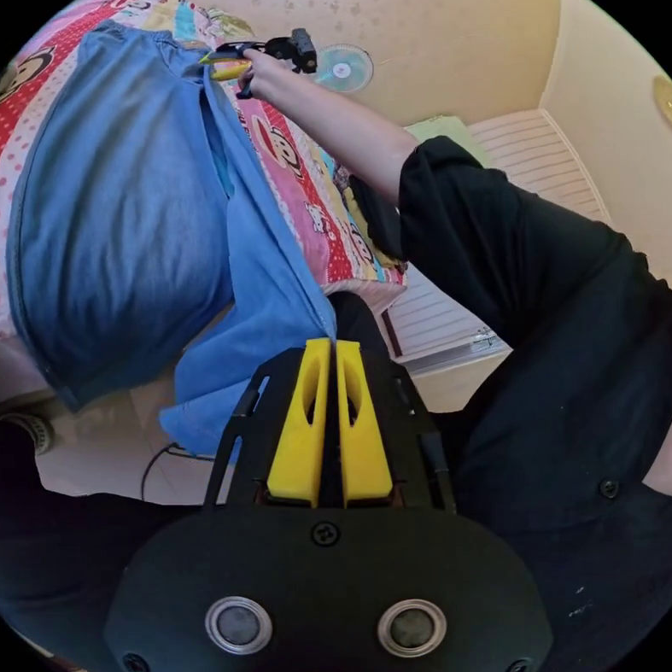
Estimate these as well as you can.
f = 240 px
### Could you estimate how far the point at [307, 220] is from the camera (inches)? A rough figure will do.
~17 inches

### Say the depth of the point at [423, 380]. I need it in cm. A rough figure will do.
~151 centimetres

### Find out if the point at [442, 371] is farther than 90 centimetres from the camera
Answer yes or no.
yes

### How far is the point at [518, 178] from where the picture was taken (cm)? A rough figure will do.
~164 centimetres

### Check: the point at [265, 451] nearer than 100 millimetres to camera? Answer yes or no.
yes

